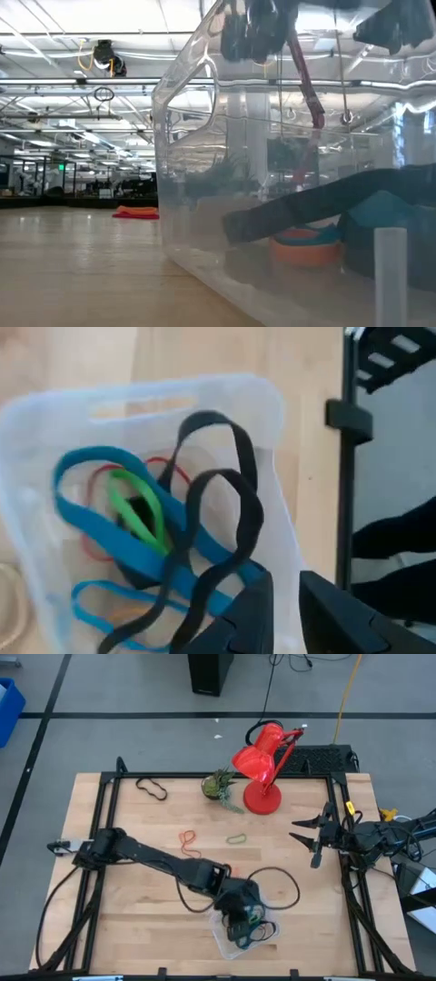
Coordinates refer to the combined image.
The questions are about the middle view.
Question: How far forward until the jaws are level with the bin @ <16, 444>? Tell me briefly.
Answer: The approach depth from the fingertips to the bin @ <16, 444> is about 10.4cm.

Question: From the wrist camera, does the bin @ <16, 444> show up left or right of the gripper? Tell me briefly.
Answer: Relative to my fingers, the bin @ <16, 444> is on my left.

